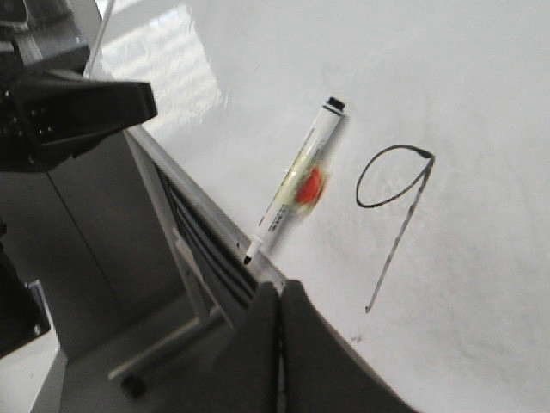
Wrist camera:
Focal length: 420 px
Relative to the camera, the spot at pixel 306,224 sits at a depth of 319 millimetres.
In the real scene, the spot at pixel 45,372 and the spot at pixel 426,368 are separated by 370 millimetres, point to point.
The camera's distance to the spot at pixel 334,342 comes out to 79 millimetres.
The camera is separated from the spot at pixel 426,368 by 235 millimetres.
As far as I can tell, the spot at pixel 45,372 is 418 millimetres from the camera.
